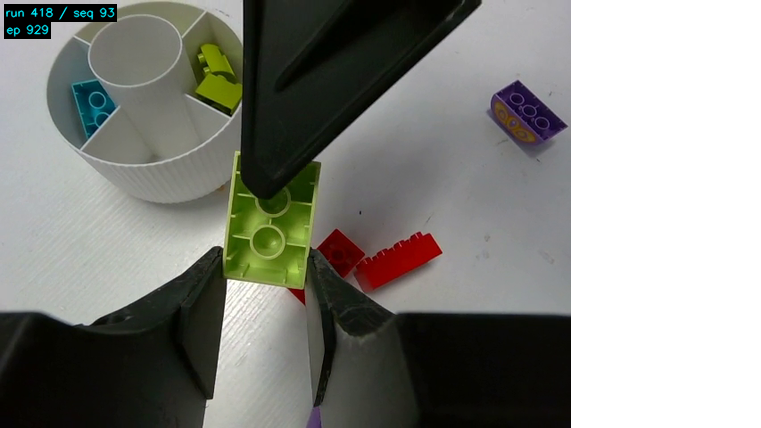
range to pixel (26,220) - 316 millimeters
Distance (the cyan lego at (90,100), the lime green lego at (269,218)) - 225 millimeters
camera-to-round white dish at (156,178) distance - 245 millimeters
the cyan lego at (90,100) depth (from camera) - 276 millimeters
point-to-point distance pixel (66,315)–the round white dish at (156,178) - 148 millimeters
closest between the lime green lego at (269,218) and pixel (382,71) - pixel (382,71)
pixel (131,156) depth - 277 millimeters
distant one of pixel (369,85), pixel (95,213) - pixel (95,213)
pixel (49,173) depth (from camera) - 332 millimeters
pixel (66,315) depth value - 289 millimeters
